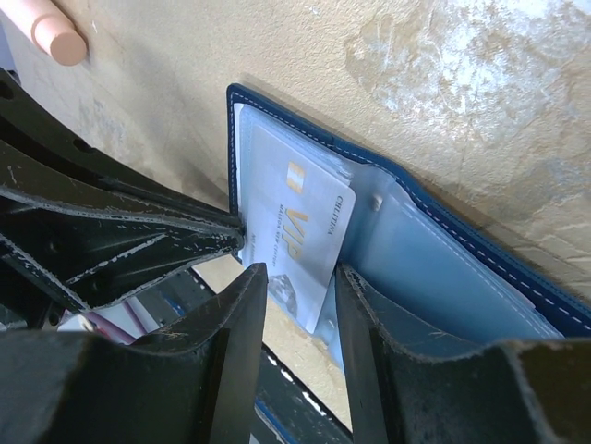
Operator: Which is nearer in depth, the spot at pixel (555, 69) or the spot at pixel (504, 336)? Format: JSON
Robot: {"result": "spot at pixel (555, 69)"}
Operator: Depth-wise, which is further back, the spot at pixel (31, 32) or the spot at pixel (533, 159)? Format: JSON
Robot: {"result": "spot at pixel (31, 32)"}
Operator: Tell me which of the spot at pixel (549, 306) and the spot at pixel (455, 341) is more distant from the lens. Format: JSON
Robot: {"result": "spot at pixel (549, 306)"}
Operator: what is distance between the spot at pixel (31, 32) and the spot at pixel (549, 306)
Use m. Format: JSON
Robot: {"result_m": 0.337}
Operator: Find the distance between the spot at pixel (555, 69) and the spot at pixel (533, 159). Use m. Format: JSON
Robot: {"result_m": 0.021}
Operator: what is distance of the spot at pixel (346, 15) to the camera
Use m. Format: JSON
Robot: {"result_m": 0.112}
